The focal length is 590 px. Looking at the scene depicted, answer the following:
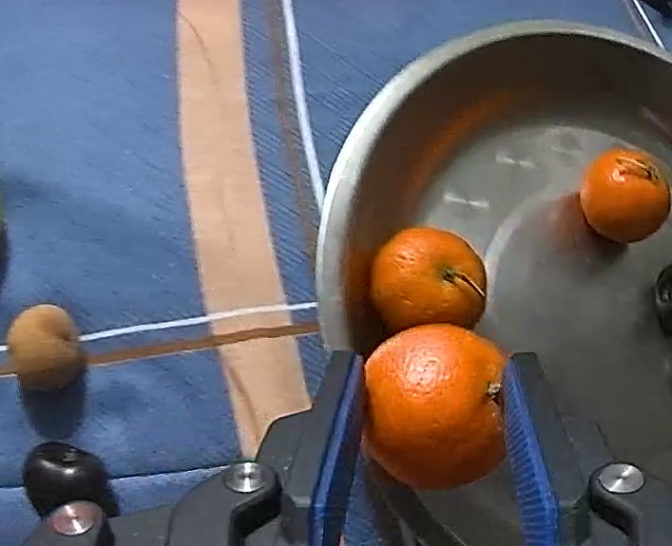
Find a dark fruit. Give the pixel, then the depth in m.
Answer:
(67, 479), 0.146 m

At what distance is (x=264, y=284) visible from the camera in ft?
0.623

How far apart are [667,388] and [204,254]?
17.9 centimetres

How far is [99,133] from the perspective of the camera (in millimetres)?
197

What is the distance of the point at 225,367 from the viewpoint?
0.590ft

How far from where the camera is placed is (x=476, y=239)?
0.209 m

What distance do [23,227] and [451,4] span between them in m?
0.205

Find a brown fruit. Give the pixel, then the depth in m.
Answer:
(43, 346), 0.156 m

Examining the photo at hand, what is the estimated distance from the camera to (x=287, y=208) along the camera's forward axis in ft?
0.655

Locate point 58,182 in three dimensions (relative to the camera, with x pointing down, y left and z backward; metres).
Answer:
(-0.029, 0.099, -0.189)

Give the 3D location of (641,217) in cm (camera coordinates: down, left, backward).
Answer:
(-1.9, -11.1, -19.3)

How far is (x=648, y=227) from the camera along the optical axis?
0.195 metres

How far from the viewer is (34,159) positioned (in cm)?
19.0

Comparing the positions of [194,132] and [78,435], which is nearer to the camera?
[78,435]

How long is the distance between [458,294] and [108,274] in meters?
0.112

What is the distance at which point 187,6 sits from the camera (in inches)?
8.68

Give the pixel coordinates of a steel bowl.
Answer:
[511, 78]

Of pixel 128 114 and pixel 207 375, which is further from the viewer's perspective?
pixel 128 114

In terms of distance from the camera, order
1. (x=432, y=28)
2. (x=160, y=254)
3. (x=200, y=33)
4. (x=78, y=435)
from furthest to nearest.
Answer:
(x=432, y=28) → (x=200, y=33) → (x=160, y=254) → (x=78, y=435)

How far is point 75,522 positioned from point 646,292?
0.216m
